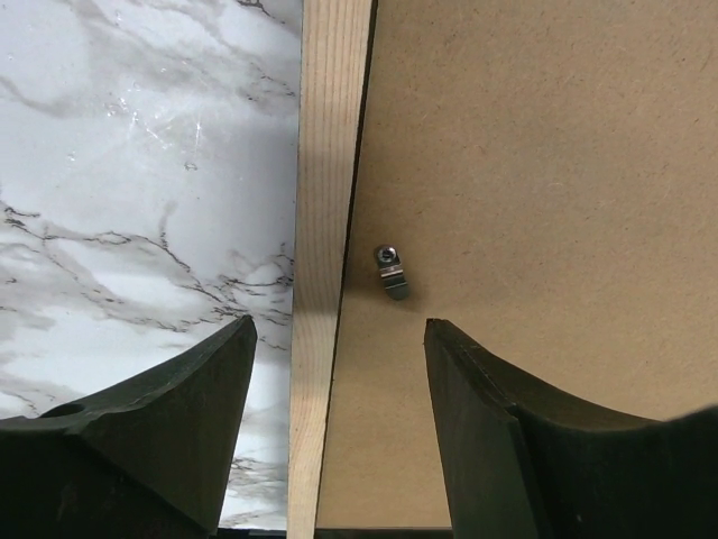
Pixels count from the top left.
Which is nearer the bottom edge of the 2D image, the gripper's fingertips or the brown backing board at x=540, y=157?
The gripper's fingertips.
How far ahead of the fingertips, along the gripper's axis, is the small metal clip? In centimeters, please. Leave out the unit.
2.1
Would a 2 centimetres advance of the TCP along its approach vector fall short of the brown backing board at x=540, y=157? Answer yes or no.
Yes.
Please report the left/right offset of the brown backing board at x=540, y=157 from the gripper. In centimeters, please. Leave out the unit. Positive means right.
6.1
